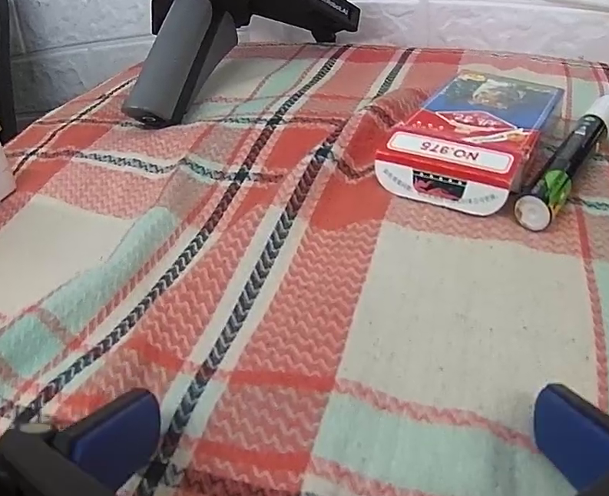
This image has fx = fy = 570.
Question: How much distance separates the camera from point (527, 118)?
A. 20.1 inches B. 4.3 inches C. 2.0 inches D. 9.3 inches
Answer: D

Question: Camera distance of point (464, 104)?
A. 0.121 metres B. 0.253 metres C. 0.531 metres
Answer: B

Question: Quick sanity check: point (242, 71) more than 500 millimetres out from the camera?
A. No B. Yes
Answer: A

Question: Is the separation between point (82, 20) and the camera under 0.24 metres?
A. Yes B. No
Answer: B

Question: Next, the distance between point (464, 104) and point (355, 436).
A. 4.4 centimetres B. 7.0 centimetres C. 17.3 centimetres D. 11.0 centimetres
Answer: C

